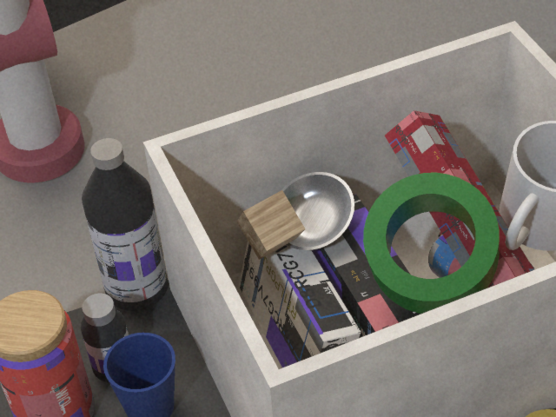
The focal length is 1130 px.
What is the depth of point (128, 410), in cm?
107.9
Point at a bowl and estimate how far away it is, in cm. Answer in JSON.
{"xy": [320, 208], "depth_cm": 112.5}
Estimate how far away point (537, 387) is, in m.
1.047
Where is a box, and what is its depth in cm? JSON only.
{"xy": [295, 304], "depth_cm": 107.0}
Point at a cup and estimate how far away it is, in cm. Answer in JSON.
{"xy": [141, 371], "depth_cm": 111.1}
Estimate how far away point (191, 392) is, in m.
1.125
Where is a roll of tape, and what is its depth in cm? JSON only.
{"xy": [431, 200], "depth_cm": 98.9}
